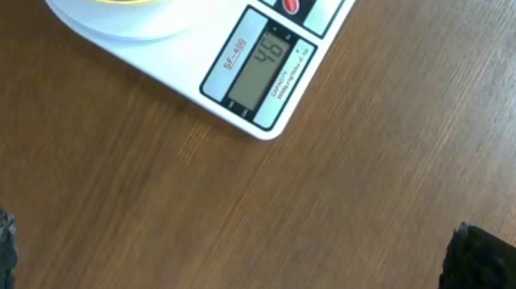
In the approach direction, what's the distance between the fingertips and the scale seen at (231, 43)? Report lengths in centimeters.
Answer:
21.9cm.
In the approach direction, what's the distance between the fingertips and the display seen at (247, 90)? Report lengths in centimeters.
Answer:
20.5cm.
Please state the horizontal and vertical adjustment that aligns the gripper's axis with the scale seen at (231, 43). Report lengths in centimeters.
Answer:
Left by 0.4cm / down by 4.1cm.
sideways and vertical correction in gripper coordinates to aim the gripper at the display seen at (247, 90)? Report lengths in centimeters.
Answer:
Right by 0.7cm / down by 6.9cm.
